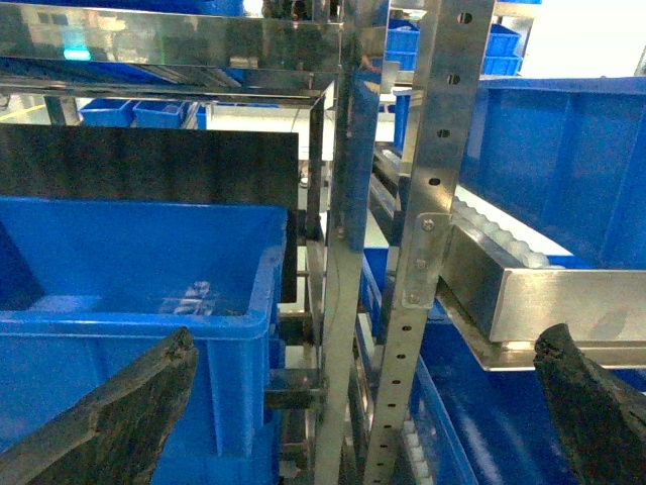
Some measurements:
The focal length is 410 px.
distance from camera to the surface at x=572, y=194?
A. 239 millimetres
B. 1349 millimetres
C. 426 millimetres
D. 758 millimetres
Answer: C
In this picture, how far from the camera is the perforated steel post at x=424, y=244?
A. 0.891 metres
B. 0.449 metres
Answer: B
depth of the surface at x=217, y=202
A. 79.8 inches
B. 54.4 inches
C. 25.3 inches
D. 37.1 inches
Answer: C
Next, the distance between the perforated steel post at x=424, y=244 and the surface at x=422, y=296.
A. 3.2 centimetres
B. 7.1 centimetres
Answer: B
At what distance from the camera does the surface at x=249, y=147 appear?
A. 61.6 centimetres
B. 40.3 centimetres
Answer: A
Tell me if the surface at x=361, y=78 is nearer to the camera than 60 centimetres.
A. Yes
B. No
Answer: A
